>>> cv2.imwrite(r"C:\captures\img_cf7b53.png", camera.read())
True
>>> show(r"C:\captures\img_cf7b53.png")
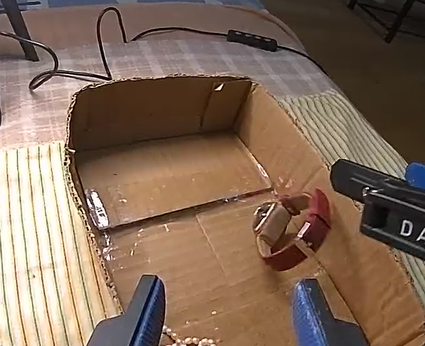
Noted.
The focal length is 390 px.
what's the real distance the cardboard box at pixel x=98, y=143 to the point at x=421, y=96 142.5 cm
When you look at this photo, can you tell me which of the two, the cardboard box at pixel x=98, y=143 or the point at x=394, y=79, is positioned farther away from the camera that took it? the point at x=394, y=79
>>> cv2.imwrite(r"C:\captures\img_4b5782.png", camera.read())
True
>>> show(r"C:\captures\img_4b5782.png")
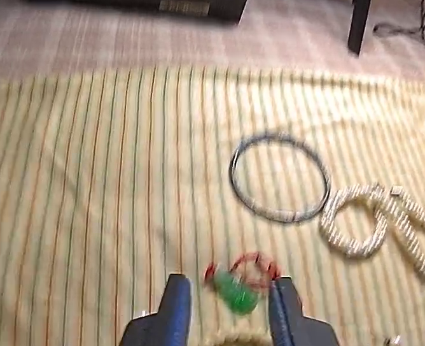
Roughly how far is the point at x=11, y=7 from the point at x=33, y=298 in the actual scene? 29.0 cm
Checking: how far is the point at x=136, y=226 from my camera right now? 22.6 cm
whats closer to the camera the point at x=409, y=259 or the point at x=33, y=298 the point at x=33, y=298
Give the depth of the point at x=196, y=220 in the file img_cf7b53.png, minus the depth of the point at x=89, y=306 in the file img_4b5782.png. 10.1 cm
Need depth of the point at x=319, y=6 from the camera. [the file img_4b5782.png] 42.2 cm
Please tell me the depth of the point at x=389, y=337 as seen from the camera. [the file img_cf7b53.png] 24.0 cm
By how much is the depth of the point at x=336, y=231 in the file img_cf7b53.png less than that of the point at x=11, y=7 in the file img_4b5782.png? 4.8 cm
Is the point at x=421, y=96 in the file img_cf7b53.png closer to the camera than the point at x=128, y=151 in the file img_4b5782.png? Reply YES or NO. NO
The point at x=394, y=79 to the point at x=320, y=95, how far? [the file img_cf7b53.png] 113.5 cm
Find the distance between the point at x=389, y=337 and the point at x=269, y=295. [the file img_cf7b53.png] 9.3 cm
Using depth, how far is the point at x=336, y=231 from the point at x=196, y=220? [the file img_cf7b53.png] 10.5 cm
